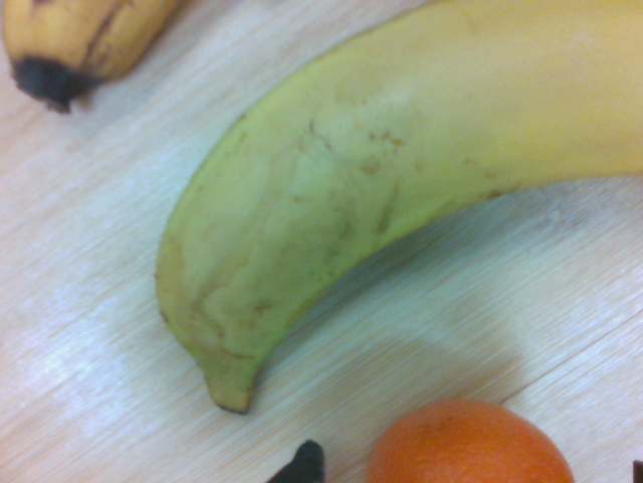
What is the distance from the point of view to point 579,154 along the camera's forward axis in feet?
0.41

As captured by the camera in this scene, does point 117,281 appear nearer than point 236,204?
No

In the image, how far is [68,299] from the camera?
173 millimetres

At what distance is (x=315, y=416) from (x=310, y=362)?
0.054ft

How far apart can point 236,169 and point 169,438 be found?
3.65 inches

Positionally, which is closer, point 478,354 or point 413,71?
point 413,71

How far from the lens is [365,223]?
5.19 inches

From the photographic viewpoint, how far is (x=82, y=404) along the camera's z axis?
177mm

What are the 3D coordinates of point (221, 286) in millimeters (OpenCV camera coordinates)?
(-24, 12, 142)

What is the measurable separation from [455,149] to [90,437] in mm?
133

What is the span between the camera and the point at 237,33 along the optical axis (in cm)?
17.0

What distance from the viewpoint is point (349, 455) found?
187 millimetres

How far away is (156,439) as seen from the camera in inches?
7.11

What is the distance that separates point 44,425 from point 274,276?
0.09m

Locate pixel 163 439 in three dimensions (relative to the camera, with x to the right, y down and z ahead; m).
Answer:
(-0.047, 0.060, 0.181)

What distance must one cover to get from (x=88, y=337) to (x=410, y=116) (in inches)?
4.44

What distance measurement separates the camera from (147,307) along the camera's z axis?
17.5 centimetres

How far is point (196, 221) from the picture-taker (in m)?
0.14

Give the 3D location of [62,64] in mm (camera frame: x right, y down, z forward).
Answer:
(-60, -40, 143)

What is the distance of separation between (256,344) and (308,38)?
0.282ft

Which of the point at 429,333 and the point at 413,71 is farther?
the point at 429,333
